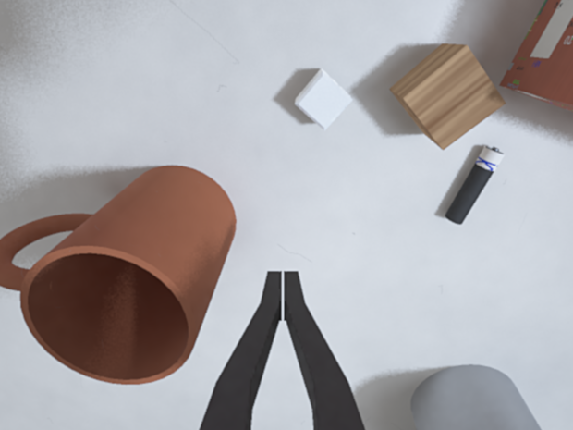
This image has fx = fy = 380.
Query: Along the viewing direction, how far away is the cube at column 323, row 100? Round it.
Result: around 7 inches
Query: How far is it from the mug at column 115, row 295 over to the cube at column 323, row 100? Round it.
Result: around 6 inches
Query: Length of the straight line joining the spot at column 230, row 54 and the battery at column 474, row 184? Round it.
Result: around 6 inches
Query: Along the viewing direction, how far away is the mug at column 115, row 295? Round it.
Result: around 8 inches
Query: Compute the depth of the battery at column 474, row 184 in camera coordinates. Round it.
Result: around 8 inches
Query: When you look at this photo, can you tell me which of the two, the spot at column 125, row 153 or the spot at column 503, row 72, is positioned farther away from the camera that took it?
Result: the spot at column 125, row 153
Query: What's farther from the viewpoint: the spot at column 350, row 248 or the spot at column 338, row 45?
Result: the spot at column 350, row 248
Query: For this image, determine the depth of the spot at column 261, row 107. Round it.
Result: around 8 inches
